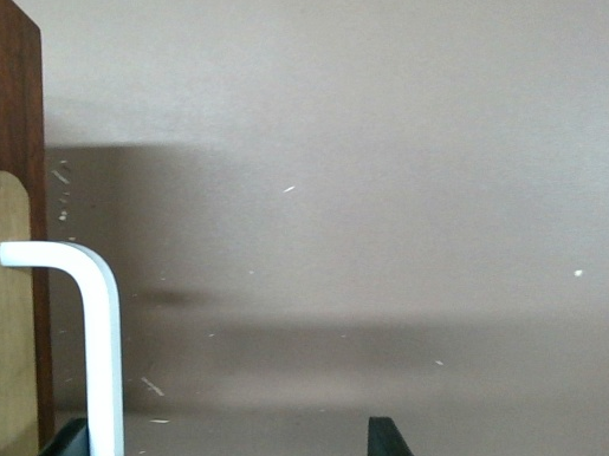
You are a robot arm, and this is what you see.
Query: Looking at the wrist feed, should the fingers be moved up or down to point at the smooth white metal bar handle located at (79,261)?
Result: Looks like up.
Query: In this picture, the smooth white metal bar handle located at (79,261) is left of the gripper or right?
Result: Left, as far as I can tell.
